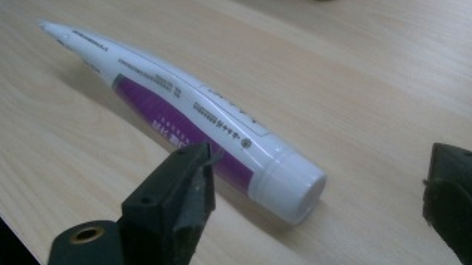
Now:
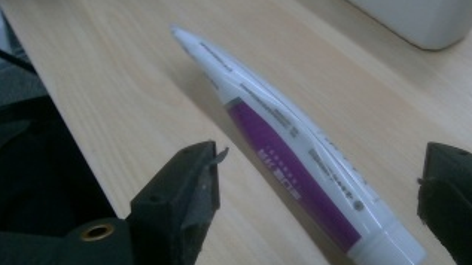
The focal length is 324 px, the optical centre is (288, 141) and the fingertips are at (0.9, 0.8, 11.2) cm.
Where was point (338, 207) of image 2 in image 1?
[228, 151]
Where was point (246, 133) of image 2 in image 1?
[137, 109]
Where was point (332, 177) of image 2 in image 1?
[218, 124]
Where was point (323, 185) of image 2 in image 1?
[212, 135]
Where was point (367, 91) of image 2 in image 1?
[266, 48]
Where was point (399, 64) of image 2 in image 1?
[297, 18]
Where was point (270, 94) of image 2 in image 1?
[148, 62]
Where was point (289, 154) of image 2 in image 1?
[179, 116]
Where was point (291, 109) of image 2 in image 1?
[171, 71]
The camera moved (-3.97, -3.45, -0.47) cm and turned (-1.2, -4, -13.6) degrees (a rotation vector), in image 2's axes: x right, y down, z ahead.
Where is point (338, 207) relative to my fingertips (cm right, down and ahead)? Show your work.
Same point in image 1: (228, 151)
Lens distortion: small
With the camera's turn undone = (228, 151) rotated by (1.2, 4, 13.6) degrees = (251, 133)
Shift in x = 251 - 338 = -87 px
Pixels from centre = 251 - 288 = -37 px
Depth = (focal length * move right - pixels from centre * move ahead) / shift = (324 * (-3.97) - (-37) * (-0.47)) / (-87) = (-1286.28 - 17.39) / (-87) = -1303.67 / (-87) = 15.0 cm
Right of the camera = (x - centre x) * depth / focal length = (338 - 288) * 15.0 / 324 = 2.3 cm
Down from the camera = (y - centre y) * depth / focal length = (207 - 141) * 15.0 / 324 = 3.1 cm
From the fingertips = (right, down, depth) - fingertips = (2.3, 3.1, 15.0) - (0.9, 0.8, 11.2) = (1.4, 2.3, 3.8) cm
Between the fingers? no
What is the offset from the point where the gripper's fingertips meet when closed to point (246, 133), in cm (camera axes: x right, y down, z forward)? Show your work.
Same point in image 1: (137, 109)
Lens distortion: small
With the camera's turn undone = (137, 109) rotated by (1.2, 4, 13.6) degrees = (175, 72)
Shift in x = 175 - 246 = -71 px
Pixels from centre = 175 - 288 = -113 px
Depth = (focal length * move right - pixels from centre * move ahead) / shift = (324 * (-3.97) - (-113) * (-0.47)) / (-71) = (-1286.28 - 53.11) / (-71) = -1339.39 / (-71) = 18.9 cm
Right of the camera = (x - centre x) * depth / focal length = (246 - 288) * 18.9 / 324 = -2.4 cm
Down from the camera = (y - centre y) * depth / focal length = (133 - 141) * 18.9 / 324 = -0.5 cm
From the fingertips = (right, down, depth) - fingertips = (-2.4, -0.5, 18.9) - (0.9, 0.8, 11.2) = (-3.3, -1.3, 7.7) cm
Between the fingers? no
